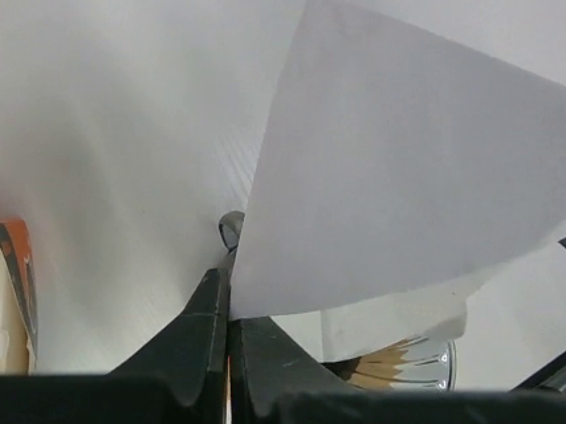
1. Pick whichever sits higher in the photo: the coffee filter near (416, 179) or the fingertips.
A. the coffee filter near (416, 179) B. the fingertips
A. the coffee filter near (416, 179)
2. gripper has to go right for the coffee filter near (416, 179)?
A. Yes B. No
A. Yes
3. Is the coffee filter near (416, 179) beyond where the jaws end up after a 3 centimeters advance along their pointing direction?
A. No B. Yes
A. No
